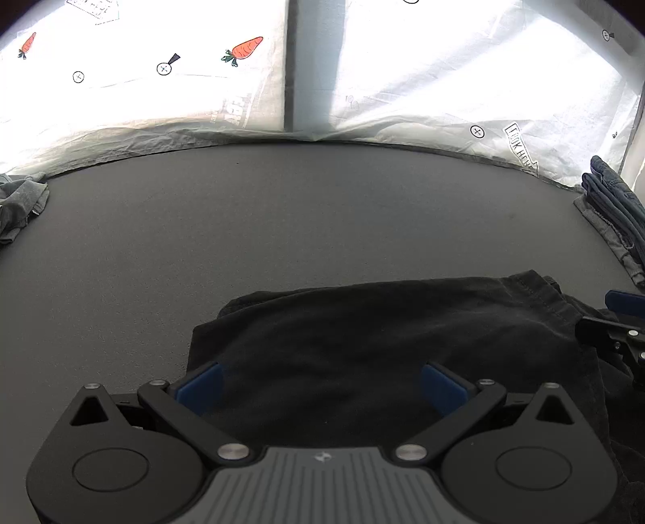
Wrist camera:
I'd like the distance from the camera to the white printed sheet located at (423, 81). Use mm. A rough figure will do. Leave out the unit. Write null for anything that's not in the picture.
379

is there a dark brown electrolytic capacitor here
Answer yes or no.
No

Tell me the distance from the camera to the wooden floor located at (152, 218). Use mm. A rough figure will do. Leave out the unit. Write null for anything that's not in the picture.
null

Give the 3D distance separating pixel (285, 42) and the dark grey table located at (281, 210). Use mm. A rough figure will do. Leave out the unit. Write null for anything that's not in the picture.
266

